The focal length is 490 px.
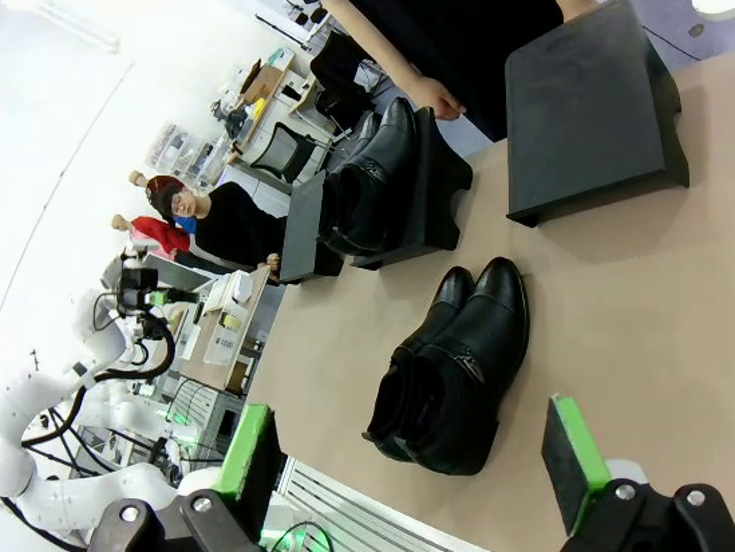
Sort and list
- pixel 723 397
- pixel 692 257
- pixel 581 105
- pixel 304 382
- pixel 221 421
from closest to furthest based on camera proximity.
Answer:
1. pixel 723 397
2. pixel 692 257
3. pixel 581 105
4. pixel 304 382
5. pixel 221 421

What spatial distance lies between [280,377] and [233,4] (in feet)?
15.330

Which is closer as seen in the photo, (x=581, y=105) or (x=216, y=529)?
(x=216, y=529)

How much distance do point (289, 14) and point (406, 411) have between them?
5.014 meters

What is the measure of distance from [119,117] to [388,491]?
5837 millimetres

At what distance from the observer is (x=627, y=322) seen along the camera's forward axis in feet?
1.448

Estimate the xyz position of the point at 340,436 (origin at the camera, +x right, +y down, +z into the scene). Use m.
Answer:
(-0.048, 0.273, 0.796)

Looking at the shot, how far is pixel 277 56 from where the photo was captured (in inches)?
180.86

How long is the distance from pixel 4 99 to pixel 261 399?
17.781 ft

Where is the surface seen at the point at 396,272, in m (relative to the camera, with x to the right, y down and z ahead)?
(0.053, -0.006, 0.879)

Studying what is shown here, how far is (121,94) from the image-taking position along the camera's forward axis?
511.9 cm

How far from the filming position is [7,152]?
420.0 cm

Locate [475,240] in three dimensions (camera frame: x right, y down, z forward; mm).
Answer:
(164, -54, 720)

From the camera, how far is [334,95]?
4.057m

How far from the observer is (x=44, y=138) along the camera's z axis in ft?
14.772

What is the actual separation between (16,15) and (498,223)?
631.6cm

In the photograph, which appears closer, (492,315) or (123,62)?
(492,315)

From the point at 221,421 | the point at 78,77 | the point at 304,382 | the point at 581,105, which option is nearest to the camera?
the point at 581,105

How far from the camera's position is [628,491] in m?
0.091

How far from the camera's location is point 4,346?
3.909 m

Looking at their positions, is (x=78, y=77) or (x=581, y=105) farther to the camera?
(x=78, y=77)

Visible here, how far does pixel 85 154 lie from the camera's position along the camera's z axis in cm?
482.7

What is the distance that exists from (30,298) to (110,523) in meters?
5.424
